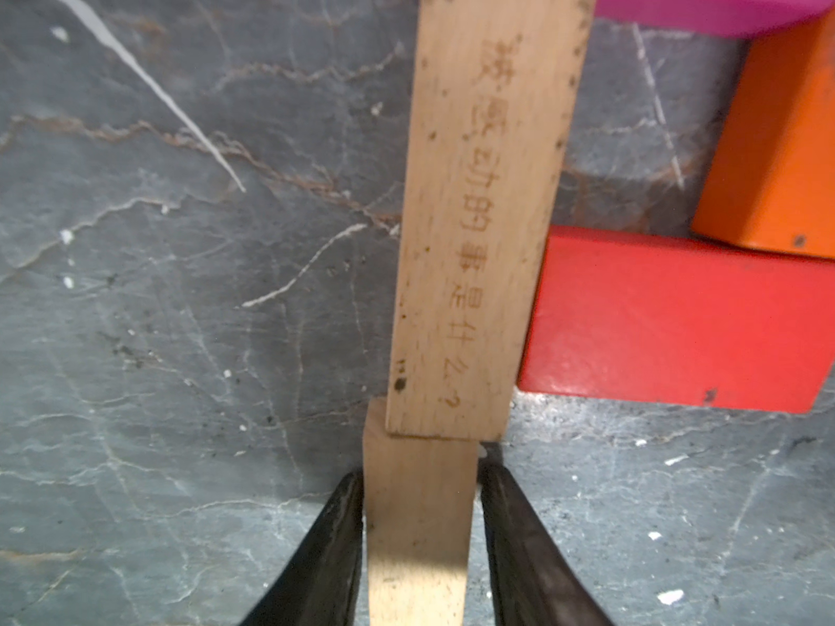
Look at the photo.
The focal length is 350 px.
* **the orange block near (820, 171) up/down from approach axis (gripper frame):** 3 in up.
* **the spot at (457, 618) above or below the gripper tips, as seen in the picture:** Below.
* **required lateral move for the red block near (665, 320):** Right.
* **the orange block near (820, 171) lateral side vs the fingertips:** Right.
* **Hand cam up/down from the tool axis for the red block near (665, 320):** Up.
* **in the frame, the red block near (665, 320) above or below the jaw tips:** Above.
